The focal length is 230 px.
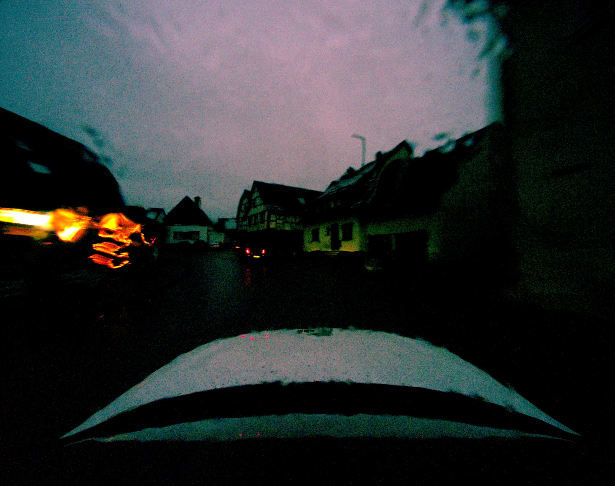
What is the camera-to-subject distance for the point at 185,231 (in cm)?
4265

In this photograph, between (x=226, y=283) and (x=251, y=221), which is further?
(x=251, y=221)

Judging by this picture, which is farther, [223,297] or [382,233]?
[382,233]

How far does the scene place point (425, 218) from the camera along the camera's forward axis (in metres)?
12.0

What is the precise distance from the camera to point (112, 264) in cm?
1033

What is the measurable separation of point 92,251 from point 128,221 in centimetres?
662

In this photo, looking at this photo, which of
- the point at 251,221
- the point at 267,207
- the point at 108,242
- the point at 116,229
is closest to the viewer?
the point at 108,242

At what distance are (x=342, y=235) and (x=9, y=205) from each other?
16904 millimetres

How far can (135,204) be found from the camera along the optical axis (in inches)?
576

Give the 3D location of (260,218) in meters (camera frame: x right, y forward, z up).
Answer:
(-6.12, 27.67, 2.70)

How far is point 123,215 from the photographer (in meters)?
13.2

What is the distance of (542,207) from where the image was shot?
148 inches

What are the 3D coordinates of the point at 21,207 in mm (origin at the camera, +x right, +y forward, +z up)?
(-7258, 5753, 846)

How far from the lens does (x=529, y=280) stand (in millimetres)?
3930

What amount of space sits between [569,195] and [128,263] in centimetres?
1303

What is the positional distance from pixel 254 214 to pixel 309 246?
9.12 m

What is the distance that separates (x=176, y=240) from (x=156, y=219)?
3190 centimetres

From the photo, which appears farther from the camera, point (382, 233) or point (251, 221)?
point (251, 221)

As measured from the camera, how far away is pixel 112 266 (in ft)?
33.3

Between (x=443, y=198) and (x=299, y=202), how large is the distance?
20.0 meters

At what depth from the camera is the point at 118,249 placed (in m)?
10.6

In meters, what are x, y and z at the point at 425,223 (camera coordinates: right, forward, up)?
(5.94, 12.01, 0.95)

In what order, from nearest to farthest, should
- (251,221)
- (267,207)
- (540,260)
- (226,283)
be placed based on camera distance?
1. (540,260)
2. (226,283)
3. (267,207)
4. (251,221)
